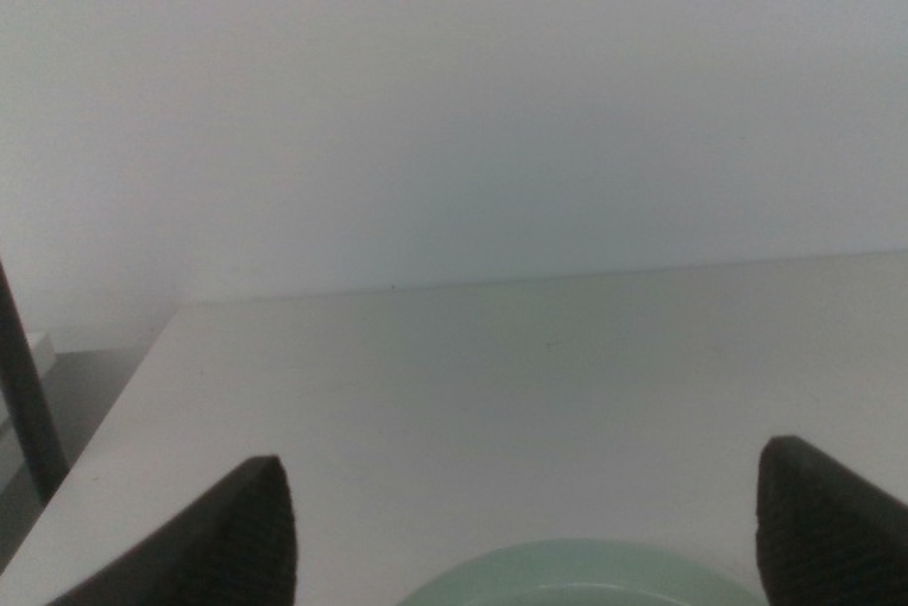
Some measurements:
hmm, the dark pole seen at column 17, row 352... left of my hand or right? left
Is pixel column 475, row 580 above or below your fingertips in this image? below
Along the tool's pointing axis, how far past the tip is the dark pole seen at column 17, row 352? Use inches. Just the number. 10.1
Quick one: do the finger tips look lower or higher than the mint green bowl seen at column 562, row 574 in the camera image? higher
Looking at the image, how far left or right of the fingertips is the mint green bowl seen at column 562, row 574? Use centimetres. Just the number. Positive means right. +2.1
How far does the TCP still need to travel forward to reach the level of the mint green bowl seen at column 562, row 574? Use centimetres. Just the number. 18.2
